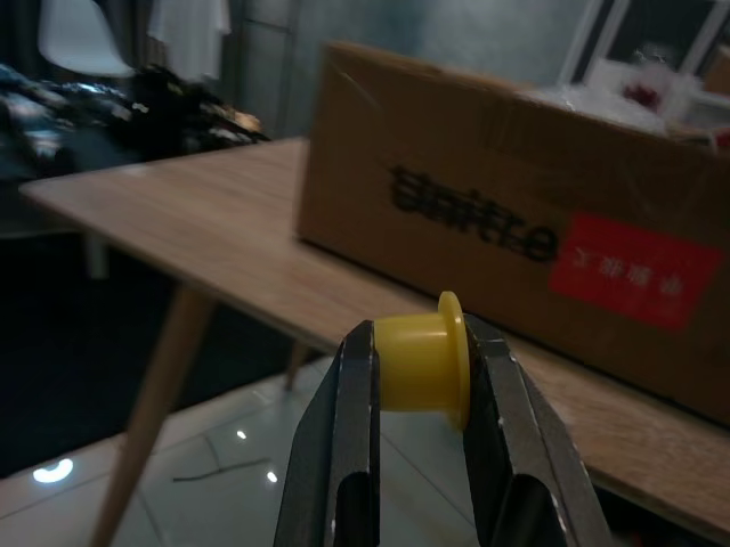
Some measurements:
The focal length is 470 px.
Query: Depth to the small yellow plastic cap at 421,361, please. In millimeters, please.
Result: The small yellow plastic cap at 421,361 sits about 95 millimeters away.
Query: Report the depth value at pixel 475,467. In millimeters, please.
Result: It's roughly 81 millimeters from the lens.
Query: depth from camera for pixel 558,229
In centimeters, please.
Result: Close to 42.3 centimeters.
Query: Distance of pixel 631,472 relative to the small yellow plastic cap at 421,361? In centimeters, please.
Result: About 33.4 centimeters, straight-line.
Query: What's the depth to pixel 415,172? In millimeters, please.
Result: That's 474 millimeters.
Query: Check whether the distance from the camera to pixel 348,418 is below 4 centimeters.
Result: no
